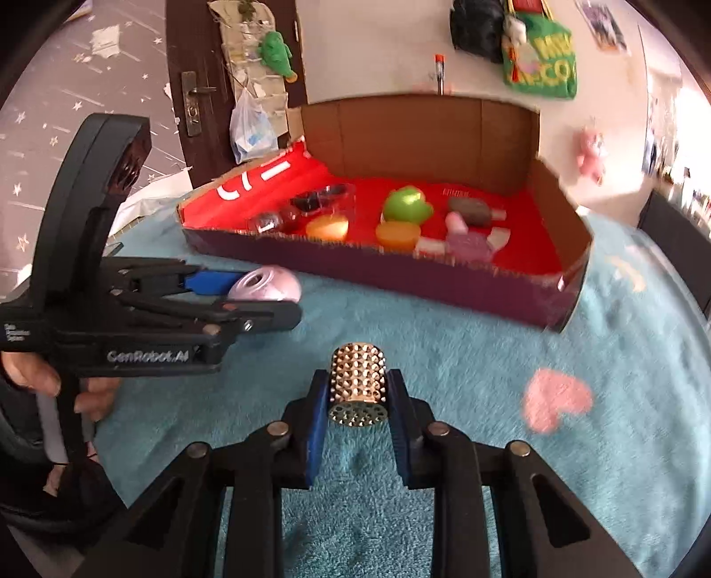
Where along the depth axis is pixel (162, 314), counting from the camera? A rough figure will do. Approximately 4 in.
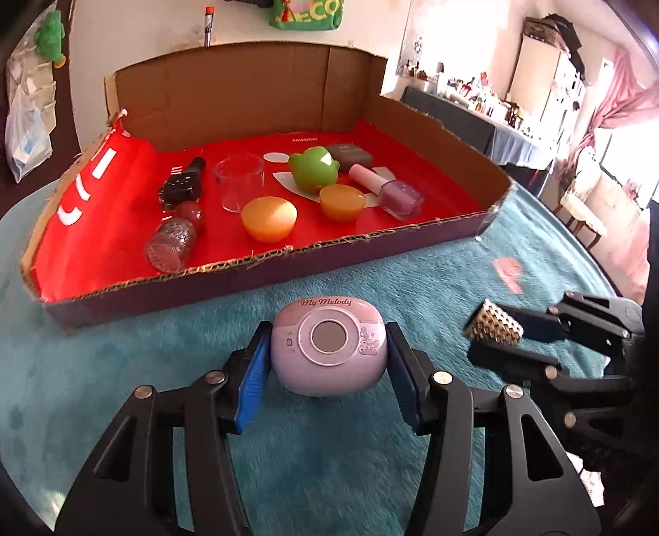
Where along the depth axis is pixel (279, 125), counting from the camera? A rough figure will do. Approximately 12 in.
